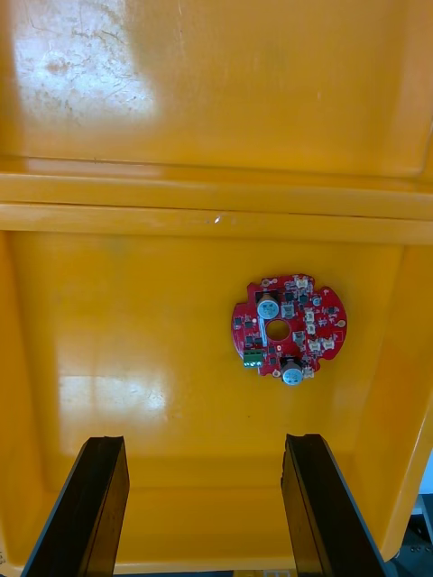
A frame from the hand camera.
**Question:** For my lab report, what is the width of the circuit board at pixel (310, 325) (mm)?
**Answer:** 89 mm

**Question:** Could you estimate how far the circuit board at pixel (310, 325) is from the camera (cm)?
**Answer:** 27.7 cm

